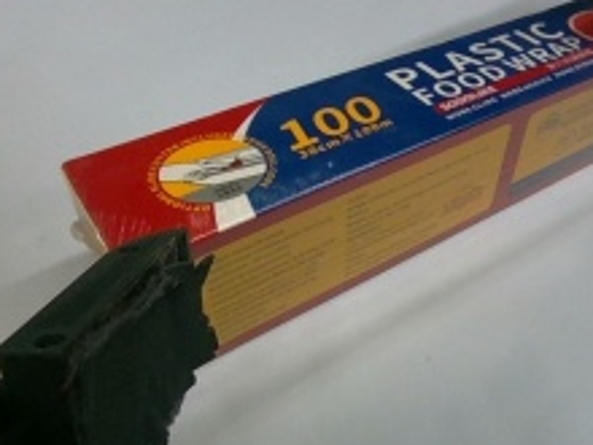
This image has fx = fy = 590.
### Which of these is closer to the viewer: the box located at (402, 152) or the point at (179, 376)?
the point at (179, 376)

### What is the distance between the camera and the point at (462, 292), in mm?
207 mm

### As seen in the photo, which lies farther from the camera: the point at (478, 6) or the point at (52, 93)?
the point at (478, 6)

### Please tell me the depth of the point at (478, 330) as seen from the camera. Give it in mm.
194 mm

